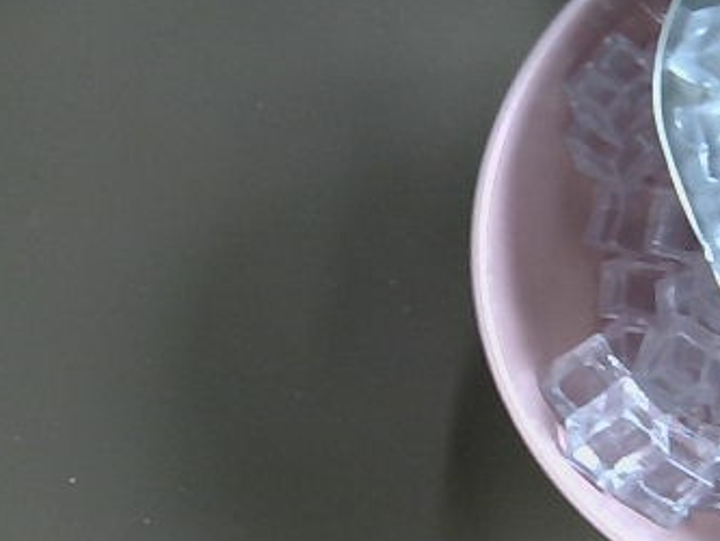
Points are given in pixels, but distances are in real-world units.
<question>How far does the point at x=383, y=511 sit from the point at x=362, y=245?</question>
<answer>about 9.6 cm</answer>
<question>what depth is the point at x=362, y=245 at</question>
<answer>about 36.8 cm</answer>
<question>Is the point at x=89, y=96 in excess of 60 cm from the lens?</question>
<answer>no</answer>
